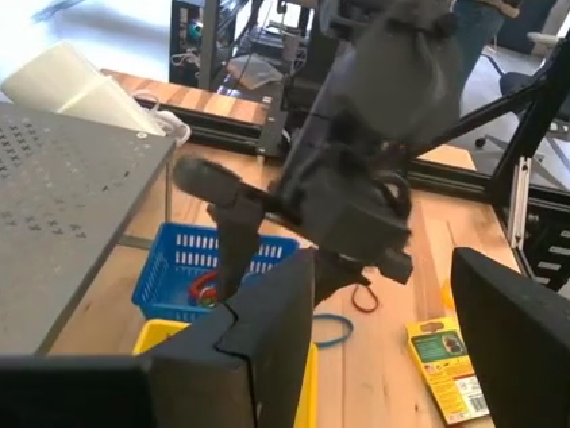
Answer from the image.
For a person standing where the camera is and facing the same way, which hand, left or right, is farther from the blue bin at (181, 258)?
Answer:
right
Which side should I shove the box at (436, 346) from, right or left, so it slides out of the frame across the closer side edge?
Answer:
left
